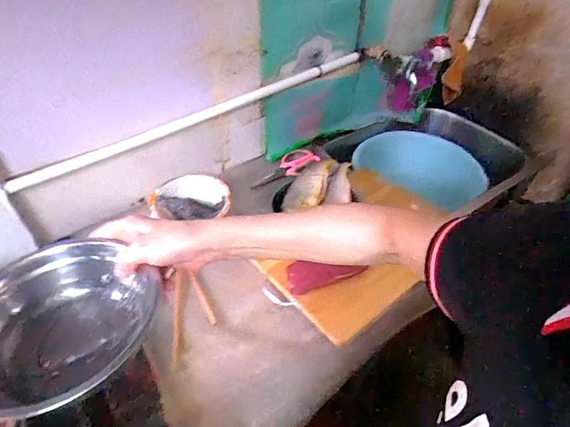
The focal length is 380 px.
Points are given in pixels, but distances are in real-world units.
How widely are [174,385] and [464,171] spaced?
3.440ft

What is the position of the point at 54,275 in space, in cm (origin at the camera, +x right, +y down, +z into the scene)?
(-24.2, 6.5, 39.1)

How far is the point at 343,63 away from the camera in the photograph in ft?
3.015

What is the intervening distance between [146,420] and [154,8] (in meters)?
0.646

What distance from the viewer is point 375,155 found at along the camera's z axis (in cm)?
116.7

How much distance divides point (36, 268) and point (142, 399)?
245 mm

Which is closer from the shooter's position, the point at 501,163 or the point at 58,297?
the point at 58,297

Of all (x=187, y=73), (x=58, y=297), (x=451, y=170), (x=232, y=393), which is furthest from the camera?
(x=451, y=170)

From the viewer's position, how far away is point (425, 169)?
1.204 metres

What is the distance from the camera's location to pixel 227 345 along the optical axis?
58.3cm

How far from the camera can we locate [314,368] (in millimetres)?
563

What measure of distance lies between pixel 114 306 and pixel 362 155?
2.982ft

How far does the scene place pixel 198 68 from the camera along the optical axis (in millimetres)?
729

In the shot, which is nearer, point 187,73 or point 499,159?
point 187,73

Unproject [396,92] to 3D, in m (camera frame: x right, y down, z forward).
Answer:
(0.293, -0.318, 1.013)

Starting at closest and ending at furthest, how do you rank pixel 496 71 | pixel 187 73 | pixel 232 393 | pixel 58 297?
pixel 58 297 < pixel 232 393 < pixel 187 73 < pixel 496 71

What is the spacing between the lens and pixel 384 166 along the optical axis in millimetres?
1204

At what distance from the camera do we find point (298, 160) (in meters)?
0.928

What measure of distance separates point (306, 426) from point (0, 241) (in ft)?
1.863

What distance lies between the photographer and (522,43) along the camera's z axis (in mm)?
1049

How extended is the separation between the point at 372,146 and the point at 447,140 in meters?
0.241

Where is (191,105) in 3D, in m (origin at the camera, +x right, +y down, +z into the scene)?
(-0.205, -0.235, 0.822)

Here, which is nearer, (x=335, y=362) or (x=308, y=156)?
(x=335, y=362)
